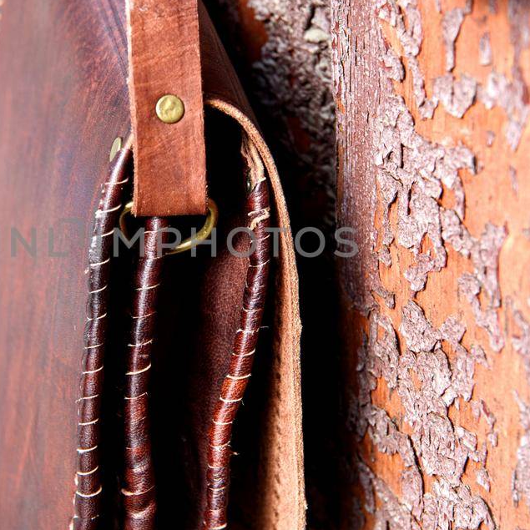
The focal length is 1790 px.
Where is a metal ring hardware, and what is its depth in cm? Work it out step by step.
Pixel: (184, 241)
Edge pixels: (120, 224), (214, 228)
Apparent span = sqrt((214 - 120)^2 + (228 - 224)^2) = 94 px
Physical span ≈ 2.4 cm
Distance = focal length * physical span / apparent span = 1790 * 2.4 / 94 = 45.7 cm
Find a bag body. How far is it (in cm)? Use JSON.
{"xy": [124, 317], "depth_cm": 48.2}
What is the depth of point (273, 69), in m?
0.532
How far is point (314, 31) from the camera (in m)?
0.516
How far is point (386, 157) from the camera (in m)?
0.484
